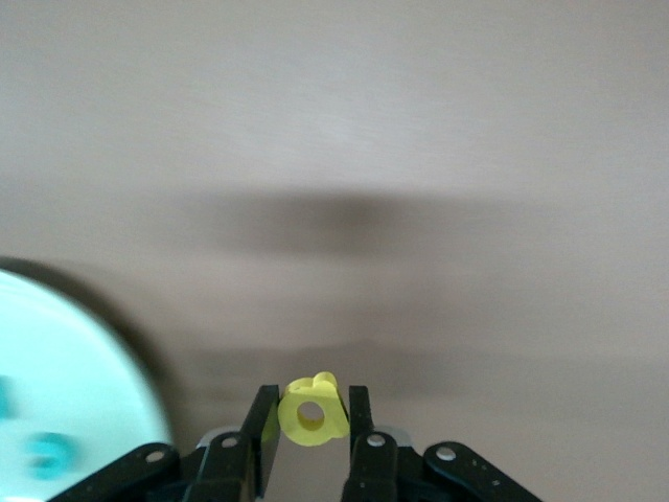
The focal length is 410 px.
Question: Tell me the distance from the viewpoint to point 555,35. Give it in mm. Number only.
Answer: 180

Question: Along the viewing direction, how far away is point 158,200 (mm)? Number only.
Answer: 198

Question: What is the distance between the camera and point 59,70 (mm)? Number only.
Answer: 187

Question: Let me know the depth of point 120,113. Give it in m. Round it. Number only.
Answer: 0.19

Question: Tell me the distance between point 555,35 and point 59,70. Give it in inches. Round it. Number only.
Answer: 9

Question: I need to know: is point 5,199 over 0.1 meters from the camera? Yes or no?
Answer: Yes.

